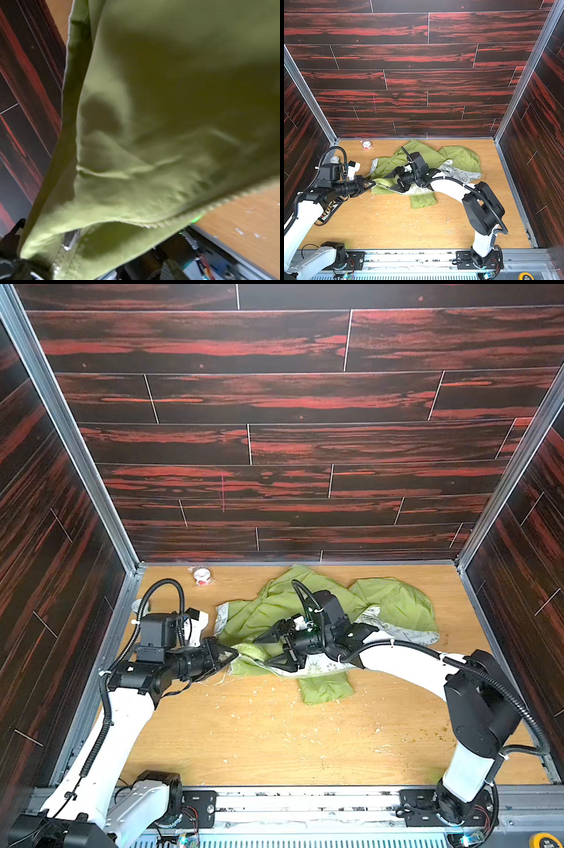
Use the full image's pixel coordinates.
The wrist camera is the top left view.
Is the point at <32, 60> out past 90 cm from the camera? no
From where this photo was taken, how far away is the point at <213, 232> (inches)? 14.3 in
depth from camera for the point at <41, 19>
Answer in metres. 0.499 m
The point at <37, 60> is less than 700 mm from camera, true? yes
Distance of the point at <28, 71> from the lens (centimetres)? 49.4 cm
